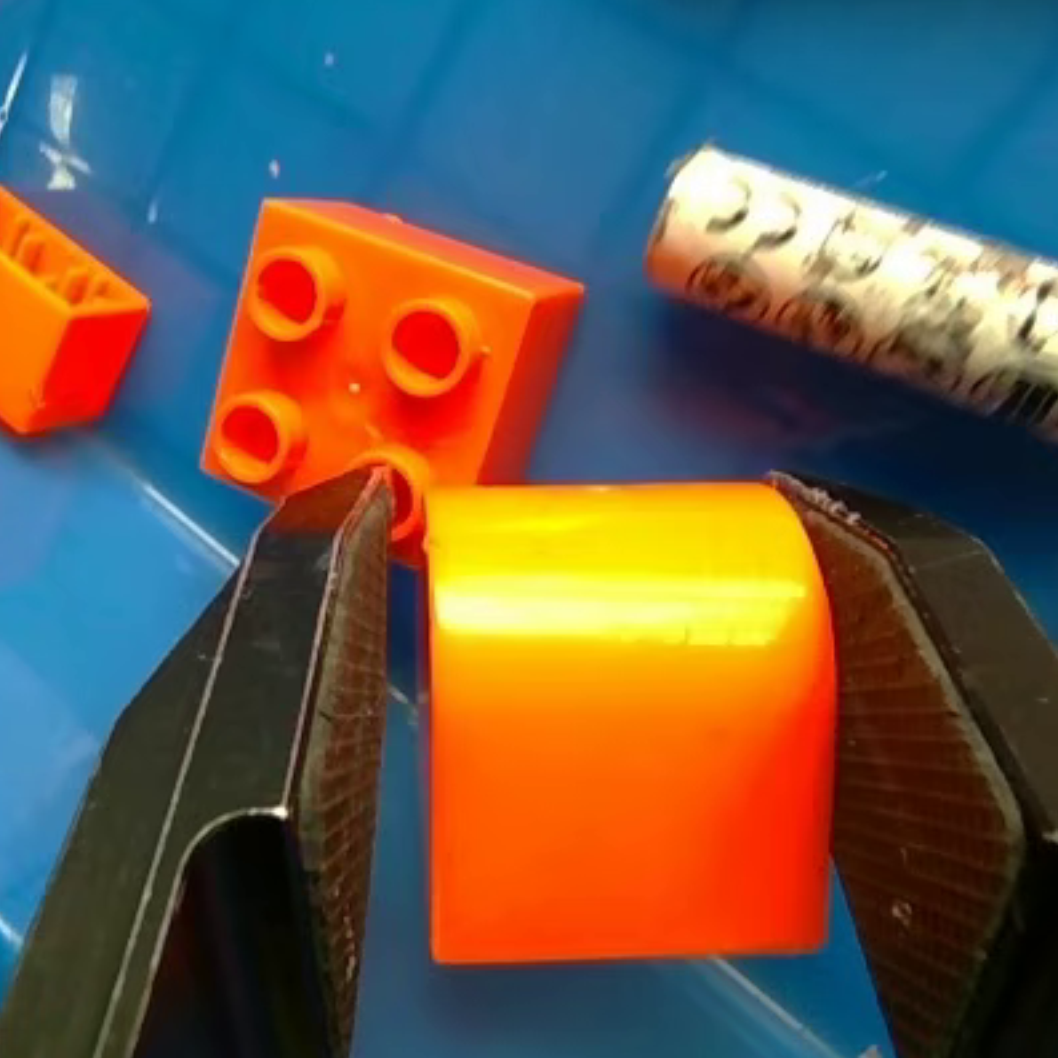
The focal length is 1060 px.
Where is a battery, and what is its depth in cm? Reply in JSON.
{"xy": [939, 307], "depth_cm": 9.5}
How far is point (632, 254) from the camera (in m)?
0.120
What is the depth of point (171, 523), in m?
0.145
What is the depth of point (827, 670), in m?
0.082
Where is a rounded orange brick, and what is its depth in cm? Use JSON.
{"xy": [632, 723], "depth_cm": 8.2}
